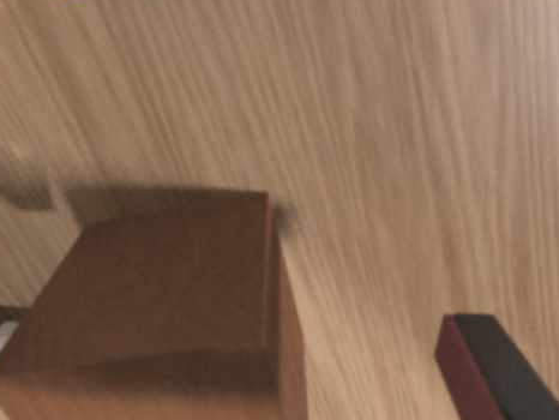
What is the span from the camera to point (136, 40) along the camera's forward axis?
0.11 m

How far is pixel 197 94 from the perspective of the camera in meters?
0.12

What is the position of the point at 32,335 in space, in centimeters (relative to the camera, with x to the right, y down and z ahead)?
(-5.3, 2.7, 9.9)

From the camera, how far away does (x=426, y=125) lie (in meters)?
0.12

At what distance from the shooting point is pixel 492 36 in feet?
0.37

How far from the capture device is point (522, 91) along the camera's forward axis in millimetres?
119

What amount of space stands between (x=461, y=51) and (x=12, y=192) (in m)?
0.13

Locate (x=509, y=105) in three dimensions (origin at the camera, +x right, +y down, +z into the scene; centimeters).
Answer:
(5.9, -2.7, 12.1)

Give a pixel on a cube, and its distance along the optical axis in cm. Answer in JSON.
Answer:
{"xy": [163, 347], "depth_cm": 8.8}

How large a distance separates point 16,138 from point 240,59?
2.64 inches

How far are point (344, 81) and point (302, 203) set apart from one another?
0.123 feet

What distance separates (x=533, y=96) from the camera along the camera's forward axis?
12.0 cm

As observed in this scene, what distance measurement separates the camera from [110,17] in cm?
10.9

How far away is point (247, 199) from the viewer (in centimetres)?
13.2
